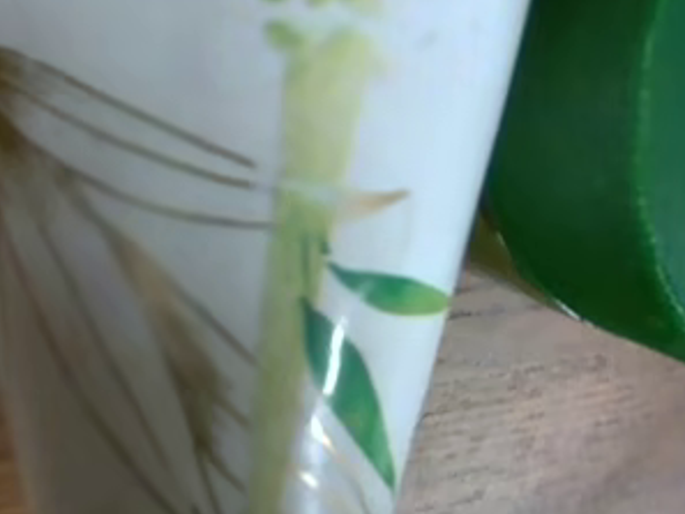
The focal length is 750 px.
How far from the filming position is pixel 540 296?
0.178 meters

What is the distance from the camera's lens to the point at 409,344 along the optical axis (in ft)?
0.529

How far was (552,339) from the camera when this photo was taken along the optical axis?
7.22 inches

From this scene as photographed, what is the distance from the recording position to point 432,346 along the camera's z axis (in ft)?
0.547

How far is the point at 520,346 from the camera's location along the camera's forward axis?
0.180 m

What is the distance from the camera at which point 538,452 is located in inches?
7.48
